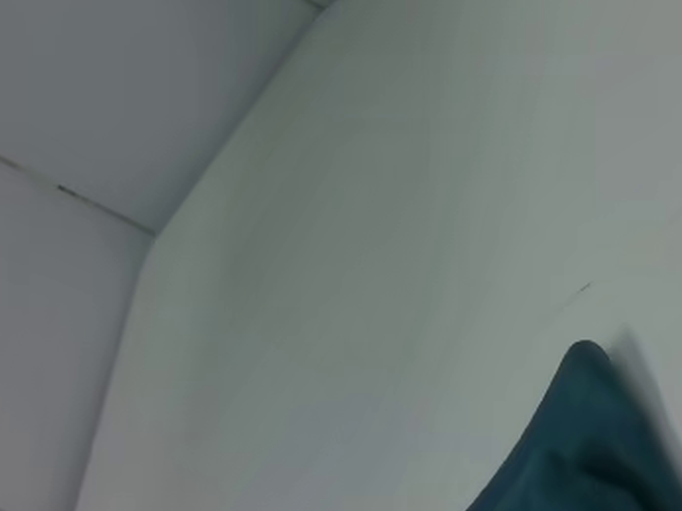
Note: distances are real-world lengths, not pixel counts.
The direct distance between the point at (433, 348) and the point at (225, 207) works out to 0.58 m.
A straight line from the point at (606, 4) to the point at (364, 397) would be 0.24 m long.
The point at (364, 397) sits 0.64 m from the camera.
